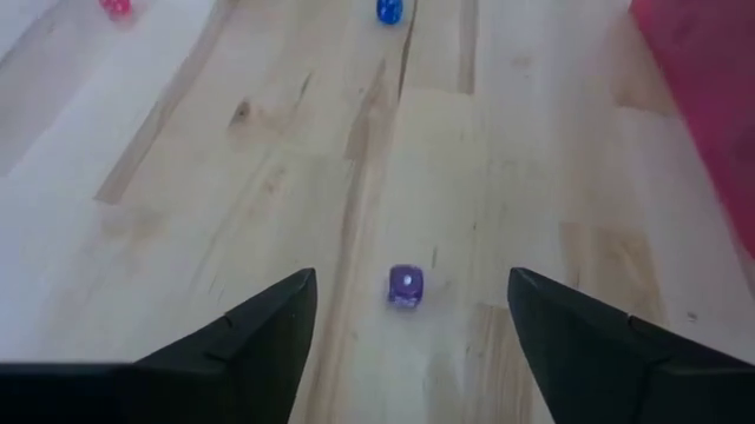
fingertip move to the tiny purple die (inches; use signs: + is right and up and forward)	+0.0, -0.9, +1.5
